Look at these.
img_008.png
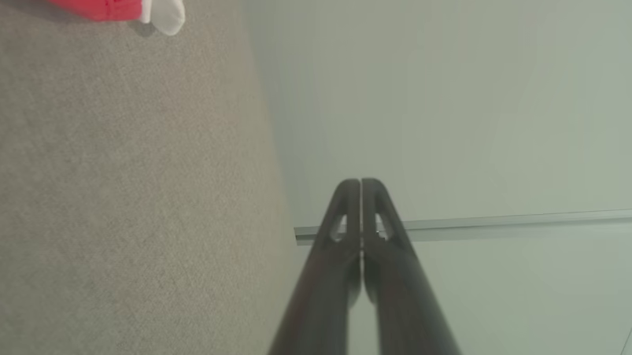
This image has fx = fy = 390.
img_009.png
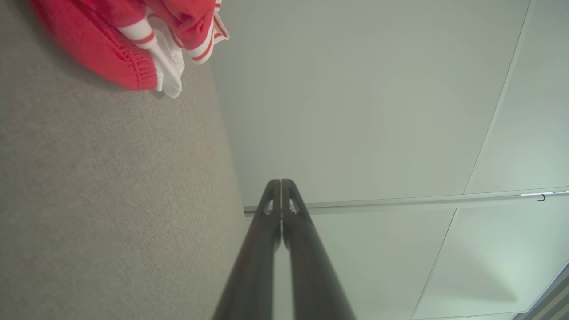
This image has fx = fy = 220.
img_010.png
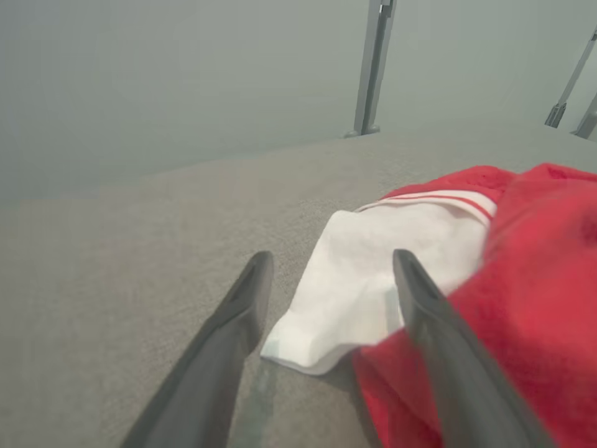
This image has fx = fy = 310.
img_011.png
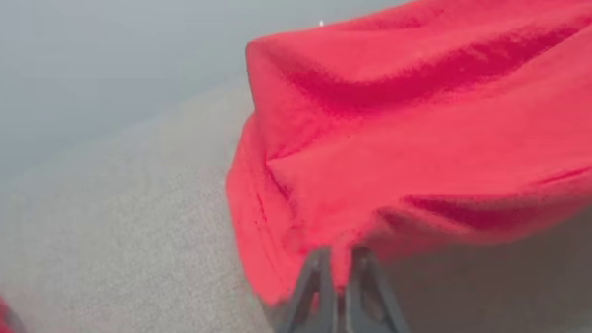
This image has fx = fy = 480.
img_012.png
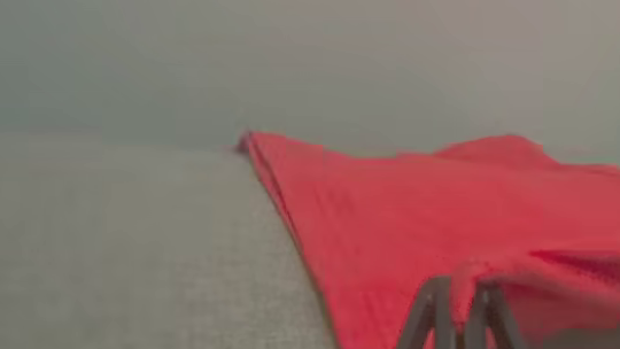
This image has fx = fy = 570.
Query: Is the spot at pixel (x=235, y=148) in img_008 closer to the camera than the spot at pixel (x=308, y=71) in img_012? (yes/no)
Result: yes
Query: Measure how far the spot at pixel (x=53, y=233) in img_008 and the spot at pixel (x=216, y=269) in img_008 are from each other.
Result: 5.8 in
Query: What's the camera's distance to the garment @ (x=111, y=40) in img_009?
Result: 5.5 in
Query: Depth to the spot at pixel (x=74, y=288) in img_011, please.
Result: 10.5 in
